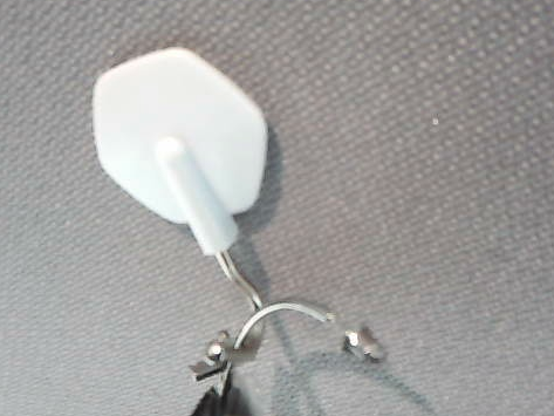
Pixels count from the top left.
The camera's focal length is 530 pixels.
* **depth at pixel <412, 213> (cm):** 9
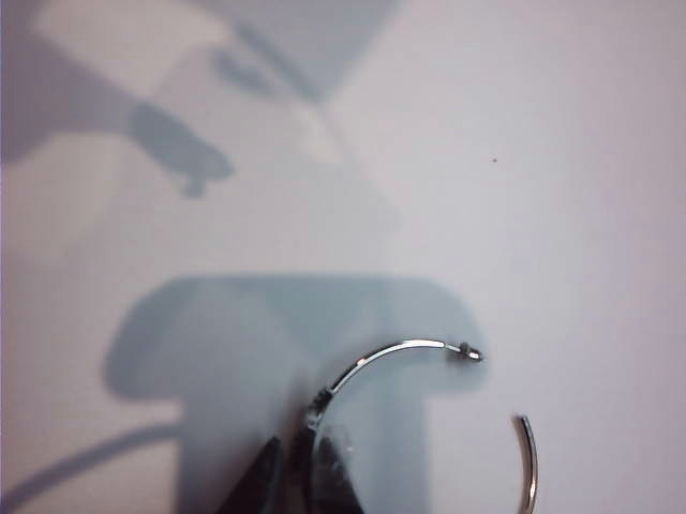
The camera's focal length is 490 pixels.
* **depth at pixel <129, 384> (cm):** 10
